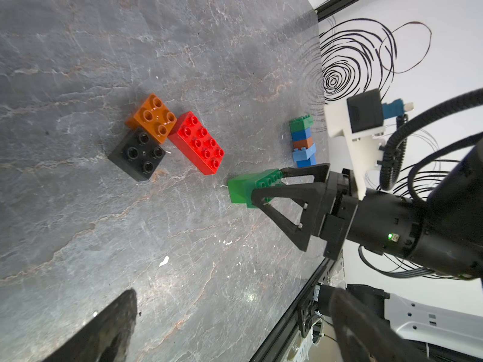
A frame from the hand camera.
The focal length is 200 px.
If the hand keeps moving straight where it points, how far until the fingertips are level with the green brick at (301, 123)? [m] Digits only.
0.38
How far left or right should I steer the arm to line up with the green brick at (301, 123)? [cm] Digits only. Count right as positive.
15
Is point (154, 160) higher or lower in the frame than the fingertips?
higher
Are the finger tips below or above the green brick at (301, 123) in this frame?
below
